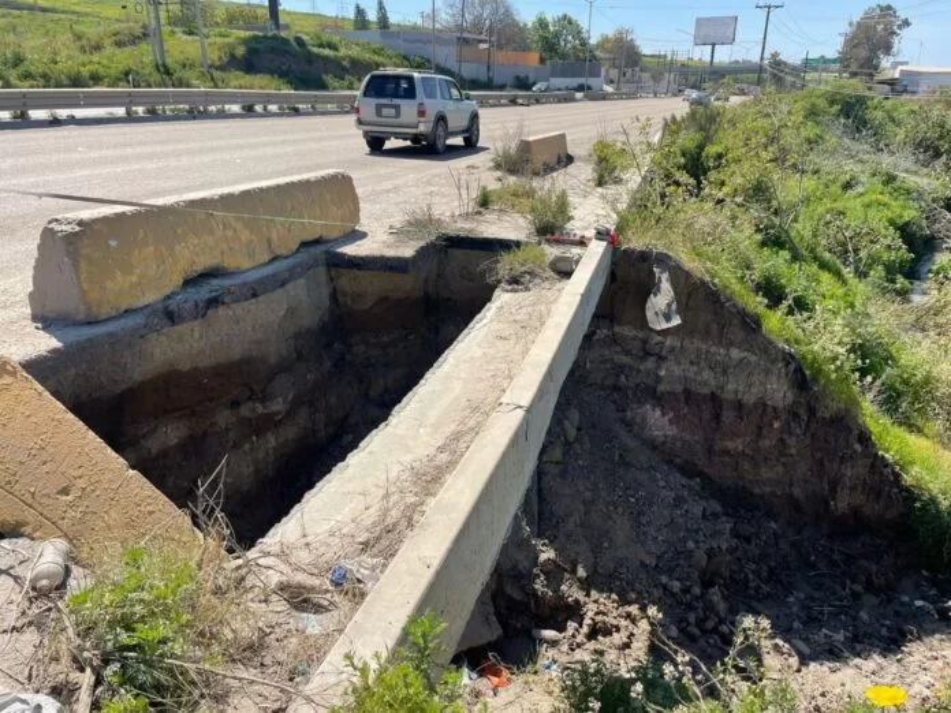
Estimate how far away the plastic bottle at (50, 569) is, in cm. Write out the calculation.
Edges: (63, 540), (38, 593)
True size ≈ 23.5 cm
Size in the image = √((63 - 38)² + (593 - 540)²) = 59 px
Focal length ≈ 750 px
Distance from the camera = focal length × true size / size in the image = 750 × 23.5 / 59 = 298.7 cm
